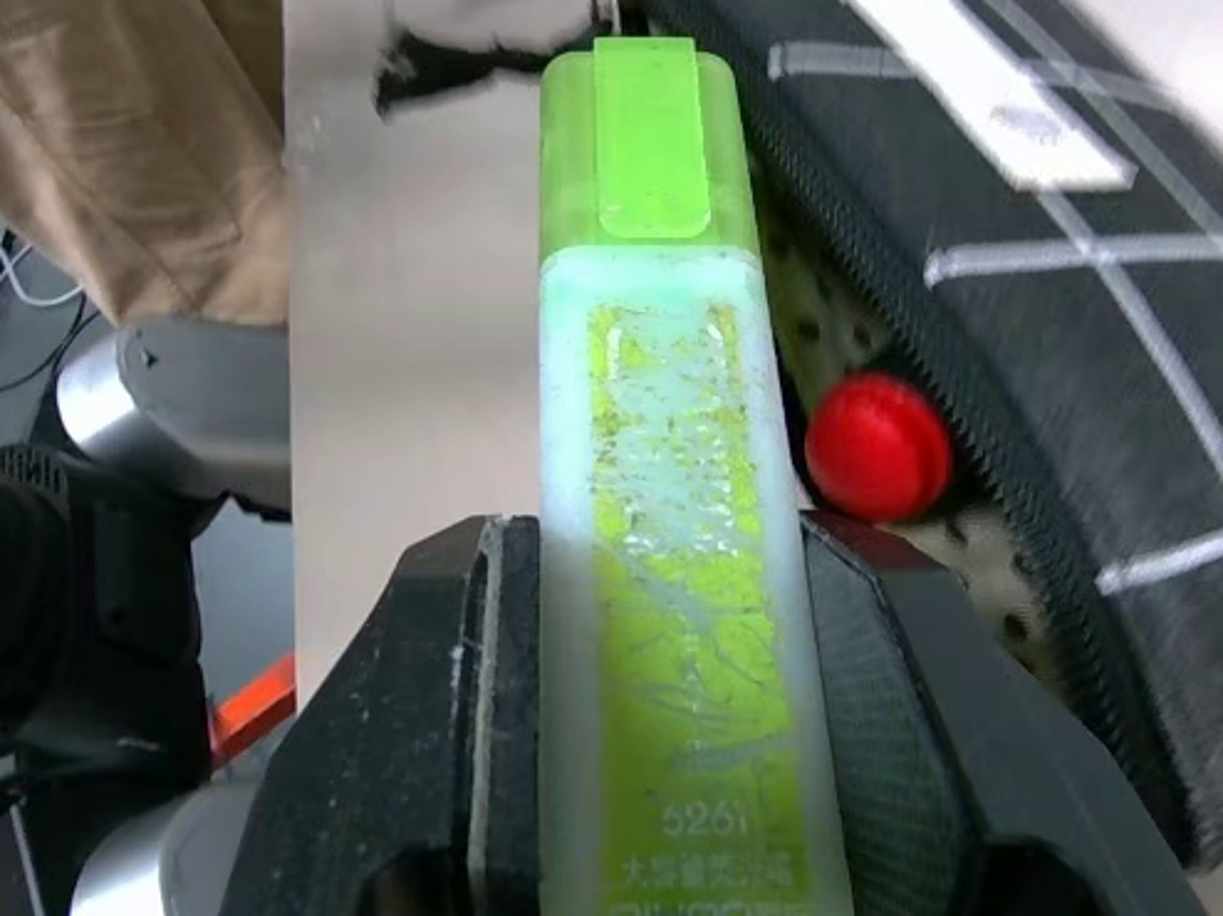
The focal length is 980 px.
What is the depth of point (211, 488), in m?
0.423
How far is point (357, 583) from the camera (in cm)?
21.9
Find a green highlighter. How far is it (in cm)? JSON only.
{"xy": [696, 899], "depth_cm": 7.1}
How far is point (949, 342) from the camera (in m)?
0.115
